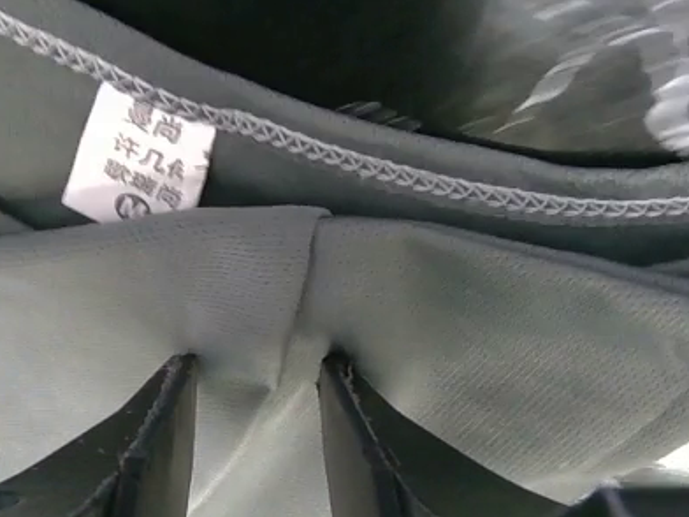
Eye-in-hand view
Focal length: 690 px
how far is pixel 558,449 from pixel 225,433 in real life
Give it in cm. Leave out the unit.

7.0

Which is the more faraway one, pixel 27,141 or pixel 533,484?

pixel 533,484

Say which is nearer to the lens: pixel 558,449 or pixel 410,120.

pixel 410,120

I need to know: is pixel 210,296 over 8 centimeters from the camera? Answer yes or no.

Yes

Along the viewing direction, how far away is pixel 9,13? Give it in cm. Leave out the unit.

10.6

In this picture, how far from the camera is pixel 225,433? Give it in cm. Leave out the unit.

15.0

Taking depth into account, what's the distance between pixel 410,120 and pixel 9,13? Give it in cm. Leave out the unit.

6.7

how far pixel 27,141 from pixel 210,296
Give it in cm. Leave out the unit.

4.4

